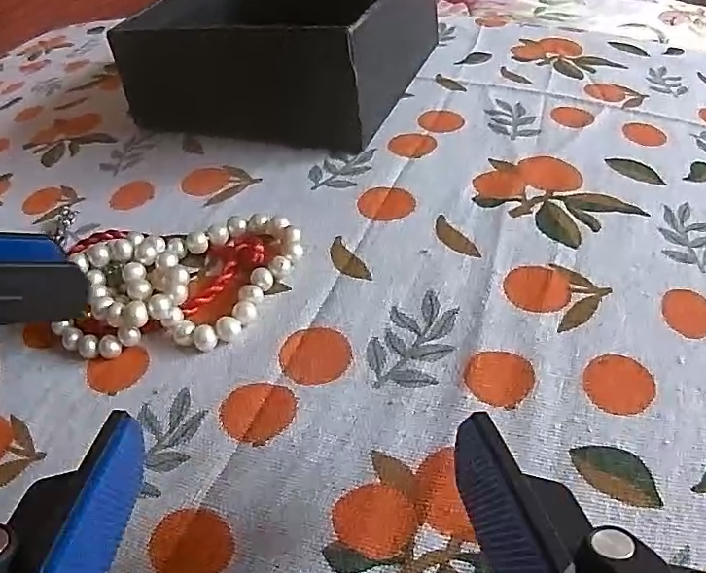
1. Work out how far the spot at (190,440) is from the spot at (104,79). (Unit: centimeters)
Approximately 29.2 centimetres
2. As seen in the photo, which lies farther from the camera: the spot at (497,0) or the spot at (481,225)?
The spot at (497,0)
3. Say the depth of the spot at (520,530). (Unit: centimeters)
Approximately 8.4 centimetres
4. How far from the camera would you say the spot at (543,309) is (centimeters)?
Approximately 17.7 centimetres
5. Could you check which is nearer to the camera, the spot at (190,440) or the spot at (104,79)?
The spot at (190,440)
